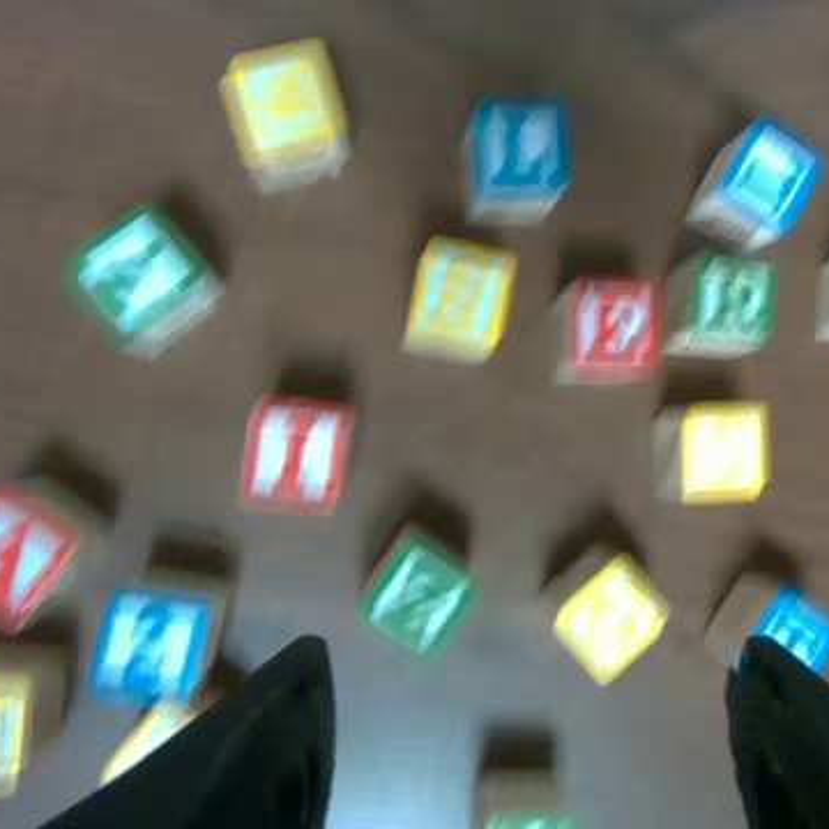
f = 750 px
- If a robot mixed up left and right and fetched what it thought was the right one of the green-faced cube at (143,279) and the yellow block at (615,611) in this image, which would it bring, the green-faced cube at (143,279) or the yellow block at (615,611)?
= the green-faced cube
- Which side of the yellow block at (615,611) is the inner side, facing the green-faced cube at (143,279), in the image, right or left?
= left
